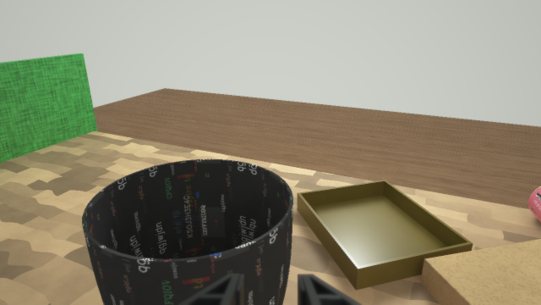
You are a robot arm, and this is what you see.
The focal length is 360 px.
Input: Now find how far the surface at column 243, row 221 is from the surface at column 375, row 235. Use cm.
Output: 21.6 centimetres
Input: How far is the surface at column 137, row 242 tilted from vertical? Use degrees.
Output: 6°
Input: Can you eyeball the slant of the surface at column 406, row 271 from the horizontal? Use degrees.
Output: 90°
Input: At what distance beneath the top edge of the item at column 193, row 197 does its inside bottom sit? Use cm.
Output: 14.5 centimetres
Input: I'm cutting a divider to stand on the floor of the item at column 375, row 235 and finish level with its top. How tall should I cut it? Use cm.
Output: 2.9 centimetres
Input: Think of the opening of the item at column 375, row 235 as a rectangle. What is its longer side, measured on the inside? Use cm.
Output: 20.2 centimetres
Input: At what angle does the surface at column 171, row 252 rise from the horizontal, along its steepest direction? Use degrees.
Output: 78°
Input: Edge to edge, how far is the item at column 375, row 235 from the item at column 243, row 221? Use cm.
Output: 9.0 centimetres
